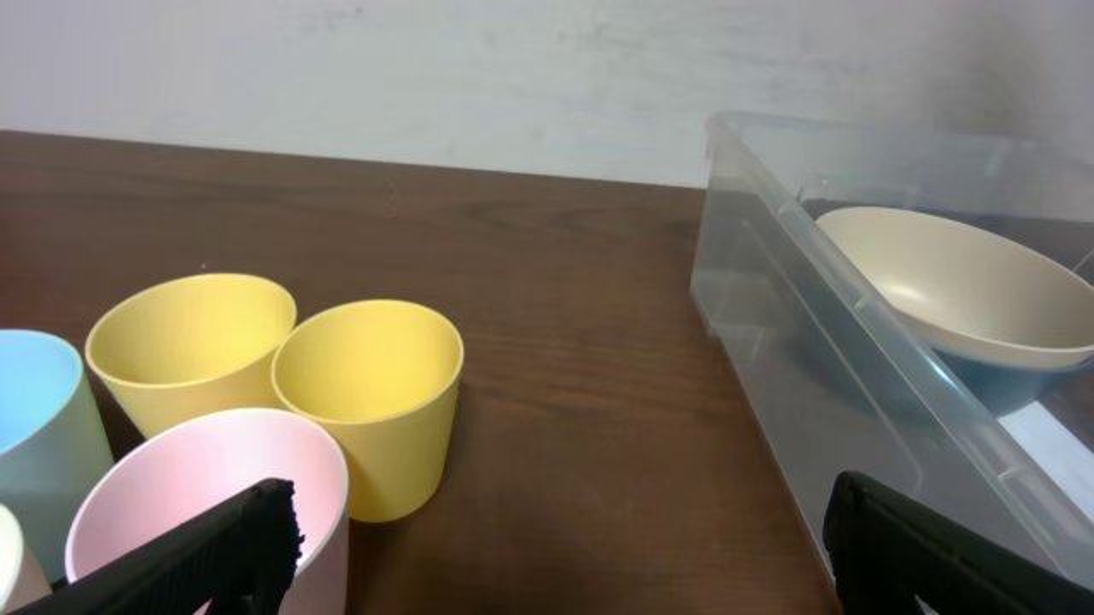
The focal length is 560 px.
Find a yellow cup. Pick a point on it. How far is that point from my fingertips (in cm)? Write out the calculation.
Where the fingertips would meet: at (545, 505), depth ≈ 9.5 cm
Yellow cup: at (370, 359), depth ≈ 27.4 cm
Forward = object depth − fingertip depth = 27.4 − 9.5 = 17.9 cm
Right of the fingertips ≈ -8.9 cm
Down from the fingertips ≈ -0.9 cm
Total distance = √(forward² + right² + down²) = √(17.9² + (-8.9)² + (-0.9)²) = 20.0 cm
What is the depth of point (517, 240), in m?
0.490
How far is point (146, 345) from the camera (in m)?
0.250
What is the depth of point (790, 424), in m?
0.294
